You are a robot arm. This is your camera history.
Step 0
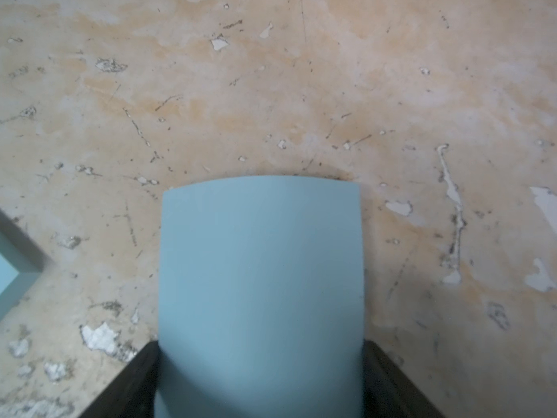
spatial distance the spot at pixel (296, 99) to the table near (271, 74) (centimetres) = 1.7
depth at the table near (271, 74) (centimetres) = 12.6
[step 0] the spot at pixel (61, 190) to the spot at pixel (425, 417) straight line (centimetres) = 14.1
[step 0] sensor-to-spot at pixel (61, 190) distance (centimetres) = 10.5
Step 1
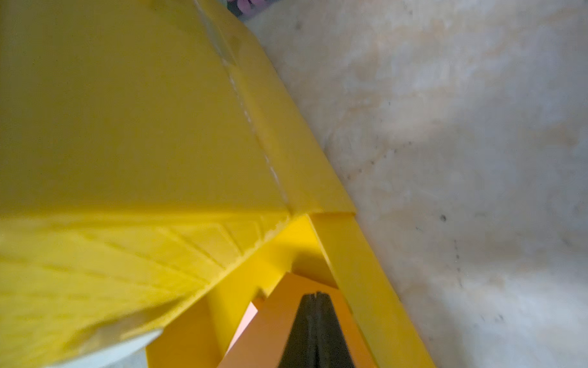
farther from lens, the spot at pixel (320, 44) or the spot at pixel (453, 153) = spot at pixel (320, 44)
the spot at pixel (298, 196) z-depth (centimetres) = 10.3
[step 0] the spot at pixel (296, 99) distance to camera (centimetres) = 12.5
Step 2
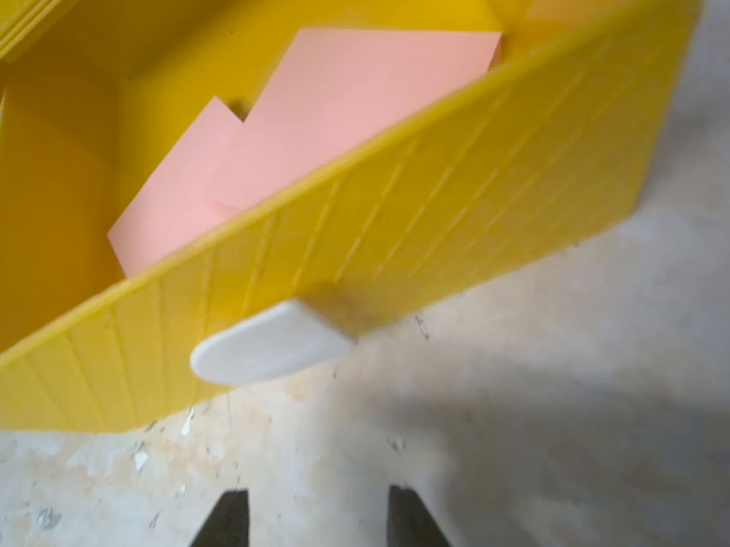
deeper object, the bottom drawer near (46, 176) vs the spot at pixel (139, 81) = spot at pixel (139, 81)
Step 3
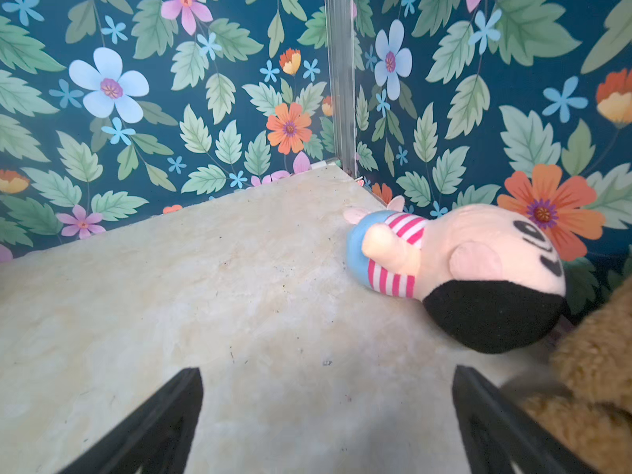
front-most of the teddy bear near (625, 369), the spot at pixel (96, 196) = teddy bear near (625, 369)
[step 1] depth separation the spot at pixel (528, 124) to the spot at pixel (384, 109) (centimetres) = 4.7
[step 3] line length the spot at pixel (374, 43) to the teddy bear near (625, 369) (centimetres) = 42.2
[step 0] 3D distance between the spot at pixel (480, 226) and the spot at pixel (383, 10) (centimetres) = 10.7
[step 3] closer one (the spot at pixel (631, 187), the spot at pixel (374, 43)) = spot at pixel (631, 187)
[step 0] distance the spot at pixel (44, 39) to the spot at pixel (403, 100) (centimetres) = 17.5
